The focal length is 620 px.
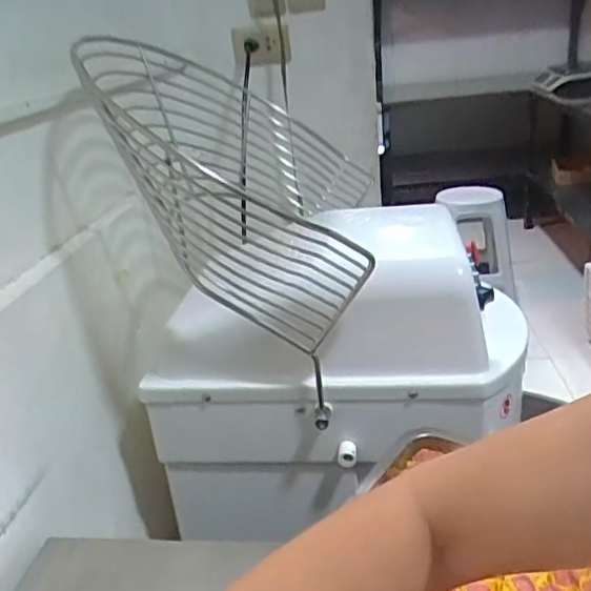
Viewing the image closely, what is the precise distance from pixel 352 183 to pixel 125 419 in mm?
529

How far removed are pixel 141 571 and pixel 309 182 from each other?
0.67 meters

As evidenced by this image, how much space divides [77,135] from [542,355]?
1827 mm

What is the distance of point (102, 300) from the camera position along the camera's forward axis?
914 mm

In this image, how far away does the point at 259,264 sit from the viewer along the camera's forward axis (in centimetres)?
69.0

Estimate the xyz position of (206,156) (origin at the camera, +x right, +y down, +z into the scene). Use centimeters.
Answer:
(-14.9, -23.4, 103.8)

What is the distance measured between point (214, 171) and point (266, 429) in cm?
47.2

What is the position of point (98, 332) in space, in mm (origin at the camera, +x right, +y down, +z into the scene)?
(-285, 54, 894)

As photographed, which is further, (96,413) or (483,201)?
(483,201)

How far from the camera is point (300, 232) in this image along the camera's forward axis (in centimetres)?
67.4

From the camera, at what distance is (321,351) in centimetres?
75.5

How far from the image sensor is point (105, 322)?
917mm

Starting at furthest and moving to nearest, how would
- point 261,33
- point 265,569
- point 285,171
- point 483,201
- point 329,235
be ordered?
point 483,201 → point 261,33 → point 285,171 → point 329,235 → point 265,569

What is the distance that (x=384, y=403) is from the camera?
775 millimetres

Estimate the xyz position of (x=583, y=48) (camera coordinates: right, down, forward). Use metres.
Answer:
(1.097, -0.941, 2.356)

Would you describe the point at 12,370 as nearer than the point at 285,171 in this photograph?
Yes

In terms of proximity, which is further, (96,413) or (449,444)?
(96,413)

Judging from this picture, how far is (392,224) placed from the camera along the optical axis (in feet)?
3.28

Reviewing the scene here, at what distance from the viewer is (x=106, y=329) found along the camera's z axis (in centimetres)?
91.8

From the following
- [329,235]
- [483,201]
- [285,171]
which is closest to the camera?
[329,235]

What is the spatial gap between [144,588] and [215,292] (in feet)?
1.05

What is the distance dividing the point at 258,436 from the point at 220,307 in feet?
0.65

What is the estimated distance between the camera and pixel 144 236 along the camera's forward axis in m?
1.06
